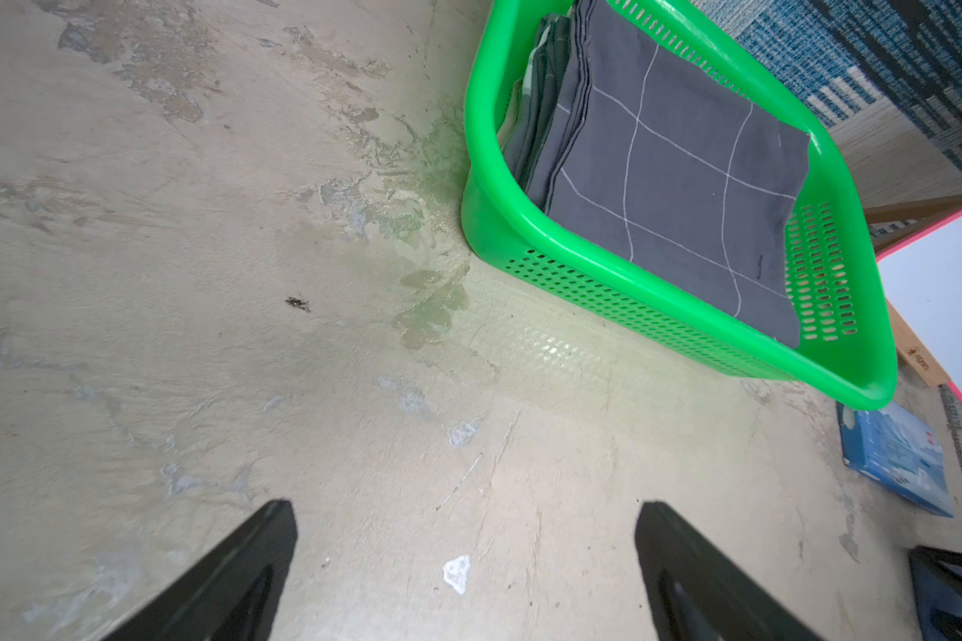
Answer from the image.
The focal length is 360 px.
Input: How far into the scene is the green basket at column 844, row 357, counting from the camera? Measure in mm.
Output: 292 millimeters
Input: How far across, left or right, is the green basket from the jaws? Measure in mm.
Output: Right by 302 millimeters
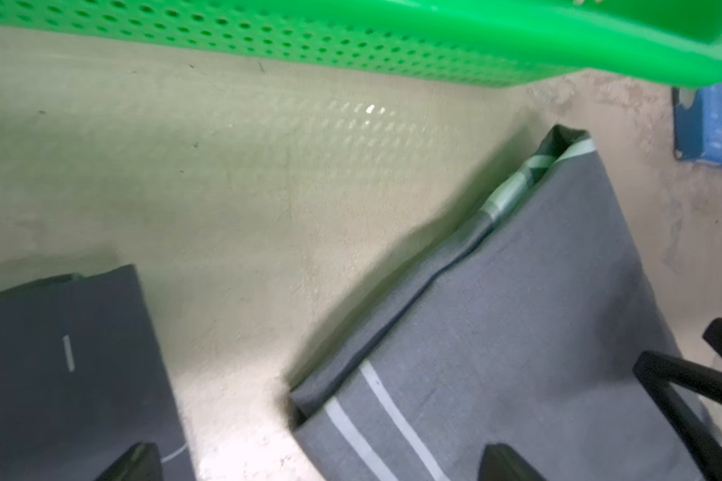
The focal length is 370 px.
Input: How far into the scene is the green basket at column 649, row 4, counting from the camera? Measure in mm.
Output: 180 millimeters
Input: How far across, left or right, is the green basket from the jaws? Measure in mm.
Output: Right by 157 millimeters
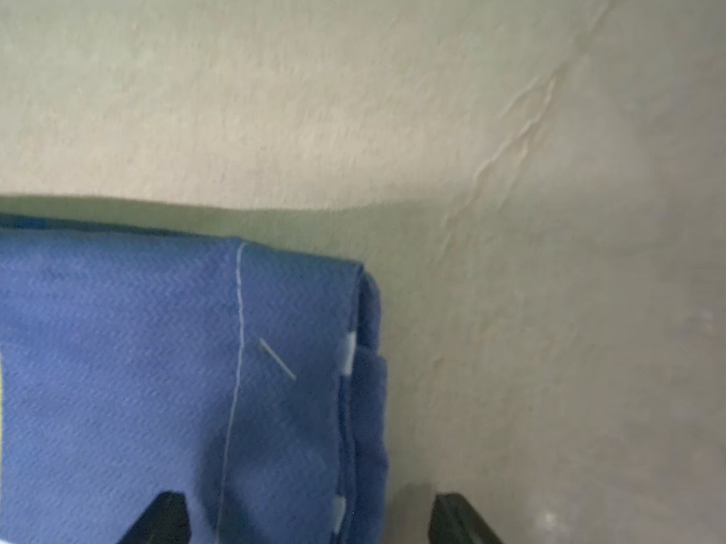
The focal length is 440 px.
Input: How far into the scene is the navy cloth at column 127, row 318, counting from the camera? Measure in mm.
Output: 100 millimeters
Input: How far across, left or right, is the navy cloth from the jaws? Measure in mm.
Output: Left by 42 millimeters
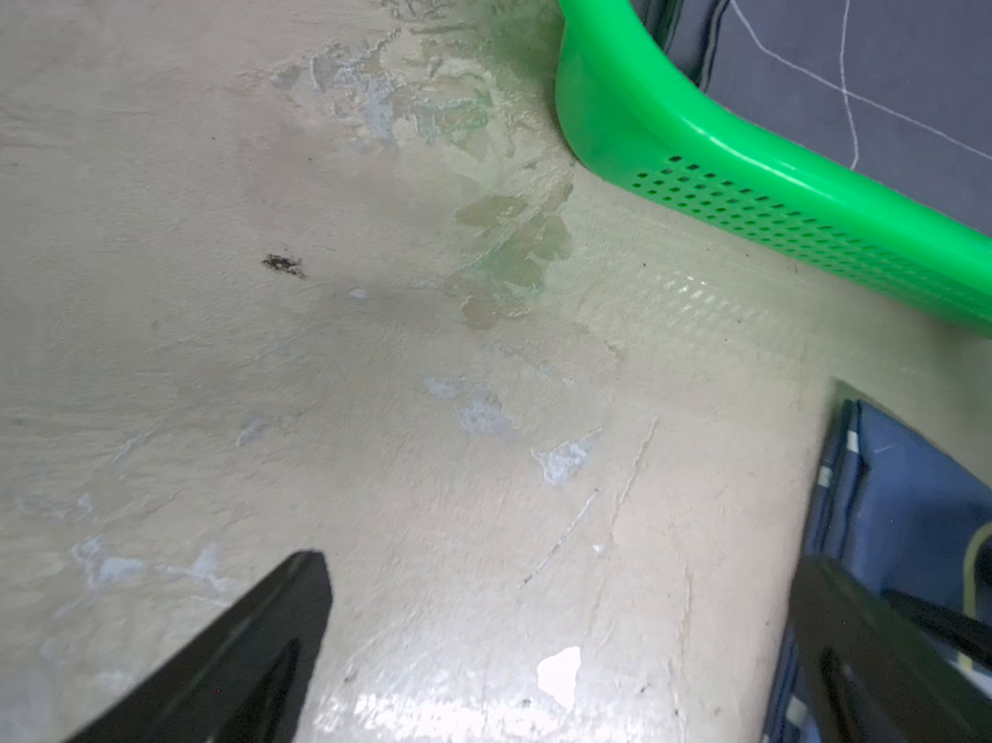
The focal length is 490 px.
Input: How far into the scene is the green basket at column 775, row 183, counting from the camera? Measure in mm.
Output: 126 millimeters
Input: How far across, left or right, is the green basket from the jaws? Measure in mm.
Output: Right by 53 millimeters
